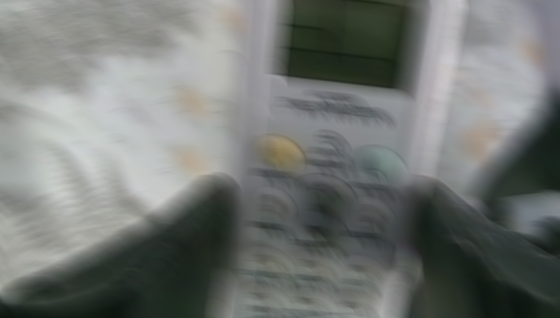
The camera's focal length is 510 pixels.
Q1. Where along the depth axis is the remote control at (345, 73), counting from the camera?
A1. Approximately 4.5 inches.

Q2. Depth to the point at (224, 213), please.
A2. Approximately 5.2 inches.

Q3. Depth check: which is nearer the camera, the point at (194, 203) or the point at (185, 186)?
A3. The point at (194, 203).

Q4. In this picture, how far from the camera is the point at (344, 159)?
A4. Approximately 4.8 inches.

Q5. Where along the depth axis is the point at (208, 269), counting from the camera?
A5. Approximately 4.7 inches.

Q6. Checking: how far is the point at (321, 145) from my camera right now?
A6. Approximately 4.8 inches.

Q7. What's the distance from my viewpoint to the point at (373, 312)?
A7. Approximately 5.4 inches.

